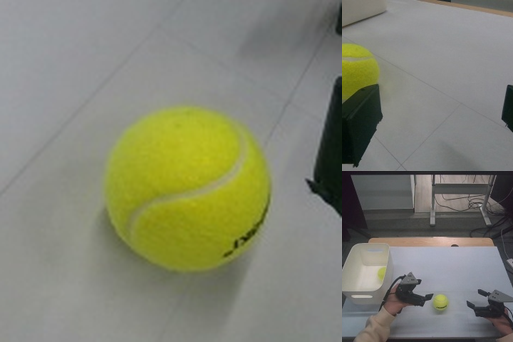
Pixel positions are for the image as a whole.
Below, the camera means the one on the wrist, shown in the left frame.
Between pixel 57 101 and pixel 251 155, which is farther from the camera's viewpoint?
pixel 57 101

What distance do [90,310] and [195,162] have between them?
77mm

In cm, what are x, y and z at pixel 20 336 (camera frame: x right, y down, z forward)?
(-5.8, 6.5, 18.0)

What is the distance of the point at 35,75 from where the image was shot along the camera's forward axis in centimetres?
25.0

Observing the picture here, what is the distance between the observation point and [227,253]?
7.29 inches

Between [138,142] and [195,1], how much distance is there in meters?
0.183

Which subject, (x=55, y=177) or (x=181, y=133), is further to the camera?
(x=55, y=177)

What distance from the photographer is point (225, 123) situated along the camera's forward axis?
0.188 meters

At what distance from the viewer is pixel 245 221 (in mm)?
180

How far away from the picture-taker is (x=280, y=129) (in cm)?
28.4

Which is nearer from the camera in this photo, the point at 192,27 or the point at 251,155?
the point at 251,155

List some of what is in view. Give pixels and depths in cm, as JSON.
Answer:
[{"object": "ball", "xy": [188, 186], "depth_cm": 17.1}]

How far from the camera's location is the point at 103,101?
25.5 cm

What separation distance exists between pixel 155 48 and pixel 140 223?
0.146m

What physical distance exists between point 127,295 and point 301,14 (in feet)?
0.815

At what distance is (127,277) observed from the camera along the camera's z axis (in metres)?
0.208

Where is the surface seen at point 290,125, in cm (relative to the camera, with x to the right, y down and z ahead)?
(6.8, -2.7, 28.9)

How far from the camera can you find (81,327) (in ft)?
0.623
